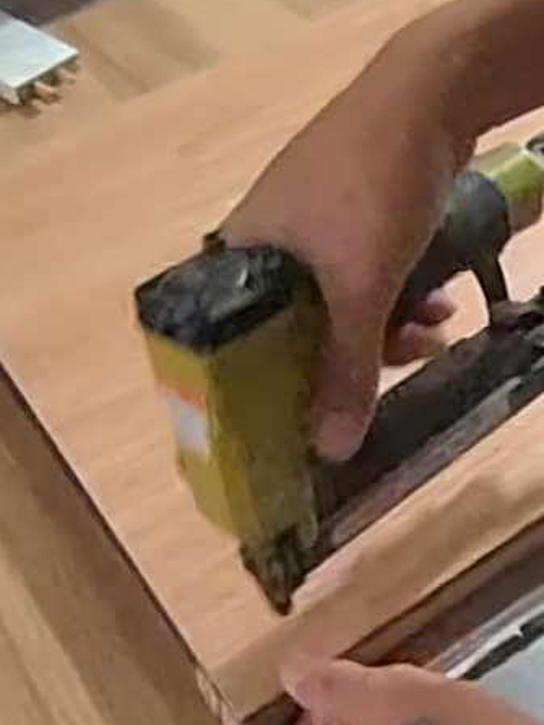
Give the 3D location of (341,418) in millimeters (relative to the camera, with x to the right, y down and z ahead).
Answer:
(23, 18, 363)

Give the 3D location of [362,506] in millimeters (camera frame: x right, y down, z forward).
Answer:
(34, 53, 420)

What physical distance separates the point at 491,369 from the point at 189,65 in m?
0.38

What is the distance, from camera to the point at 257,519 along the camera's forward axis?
0.37 metres

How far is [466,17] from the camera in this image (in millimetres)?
338

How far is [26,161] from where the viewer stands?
2.164 ft

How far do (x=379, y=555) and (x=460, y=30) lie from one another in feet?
0.76

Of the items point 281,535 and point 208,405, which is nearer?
point 208,405

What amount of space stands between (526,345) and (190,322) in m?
0.18

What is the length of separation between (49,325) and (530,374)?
0.803 ft

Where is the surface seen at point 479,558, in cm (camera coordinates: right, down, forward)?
(8.6, 8.0, 47.0)

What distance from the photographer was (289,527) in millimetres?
383

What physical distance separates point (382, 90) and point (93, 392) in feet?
0.82

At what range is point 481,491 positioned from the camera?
0.49m

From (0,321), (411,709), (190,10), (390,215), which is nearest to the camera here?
(390,215)

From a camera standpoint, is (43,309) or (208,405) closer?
(208,405)

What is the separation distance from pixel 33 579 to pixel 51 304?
14.8 cm

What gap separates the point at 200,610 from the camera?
1.498 feet

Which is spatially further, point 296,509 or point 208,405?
point 296,509

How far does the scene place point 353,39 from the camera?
28.47 inches

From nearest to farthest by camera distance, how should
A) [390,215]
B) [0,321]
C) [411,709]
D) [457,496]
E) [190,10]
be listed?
[390,215] → [411,709] → [457,496] → [0,321] → [190,10]

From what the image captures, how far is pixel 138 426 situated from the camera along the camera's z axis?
519mm

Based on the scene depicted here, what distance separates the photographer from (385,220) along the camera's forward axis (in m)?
0.34
